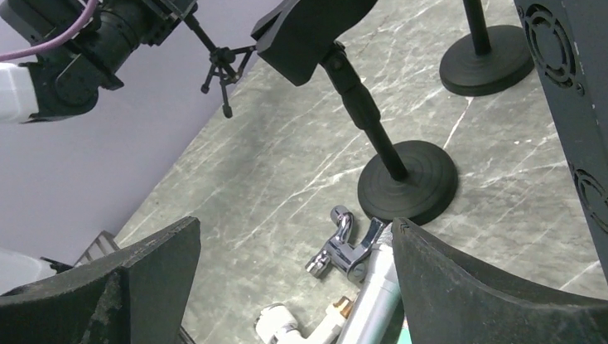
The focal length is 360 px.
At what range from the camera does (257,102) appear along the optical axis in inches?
27.24

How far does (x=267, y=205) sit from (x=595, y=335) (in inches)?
18.37

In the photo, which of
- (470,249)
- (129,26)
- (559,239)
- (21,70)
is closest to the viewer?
(559,239)

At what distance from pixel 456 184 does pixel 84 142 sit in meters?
0.627

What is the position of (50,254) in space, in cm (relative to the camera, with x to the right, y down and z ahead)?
(-46.4, 15.2, 65.3)

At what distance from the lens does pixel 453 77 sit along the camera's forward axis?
44.1cm

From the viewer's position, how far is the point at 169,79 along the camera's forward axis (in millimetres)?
728

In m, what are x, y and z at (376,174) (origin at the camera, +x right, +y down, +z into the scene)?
(0.083, 0.003, 0.411)

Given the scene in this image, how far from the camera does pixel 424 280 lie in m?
0.104

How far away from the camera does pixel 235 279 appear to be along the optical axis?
17.81 inches

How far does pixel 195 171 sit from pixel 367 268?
1.415ft

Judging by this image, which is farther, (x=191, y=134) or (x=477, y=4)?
(x=191, y=134)

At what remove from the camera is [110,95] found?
2.177 feet

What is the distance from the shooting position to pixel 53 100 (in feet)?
1.272

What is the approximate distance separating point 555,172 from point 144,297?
35.6 cm

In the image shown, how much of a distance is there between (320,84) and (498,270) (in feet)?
1.802

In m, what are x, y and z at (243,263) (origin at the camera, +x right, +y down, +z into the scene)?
(-0.077, 0.117, 0.461)

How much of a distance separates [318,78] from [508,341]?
596mm

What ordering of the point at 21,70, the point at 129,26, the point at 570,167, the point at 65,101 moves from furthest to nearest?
the point at 129,26, the point at 65,101, the point at 21,70, the point at 570,167

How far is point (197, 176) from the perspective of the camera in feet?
2.118

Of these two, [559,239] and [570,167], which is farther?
[559,239]

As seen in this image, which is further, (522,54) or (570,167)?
(522,54)

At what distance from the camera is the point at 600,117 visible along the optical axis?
133mm
